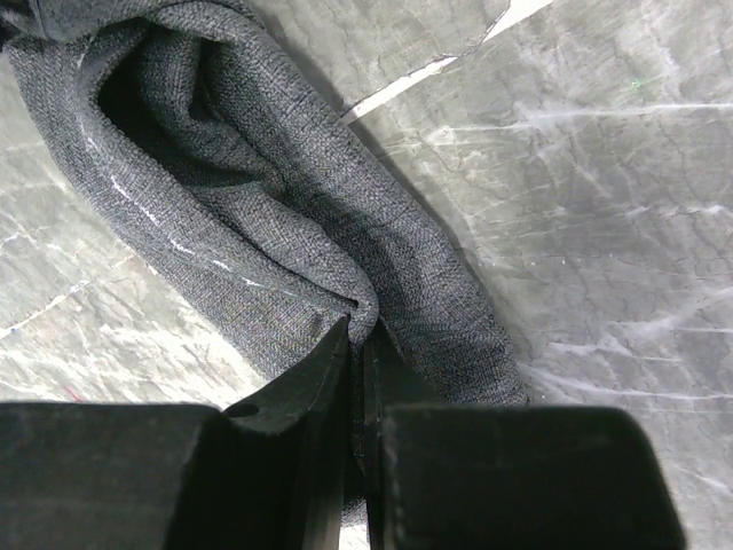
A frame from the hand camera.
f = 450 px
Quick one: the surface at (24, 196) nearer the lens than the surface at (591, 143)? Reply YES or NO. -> NO
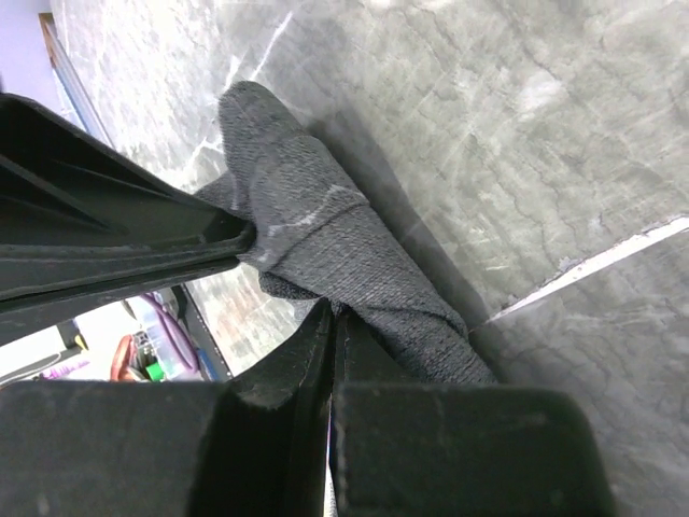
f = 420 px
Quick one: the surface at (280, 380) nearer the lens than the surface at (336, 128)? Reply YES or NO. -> YES
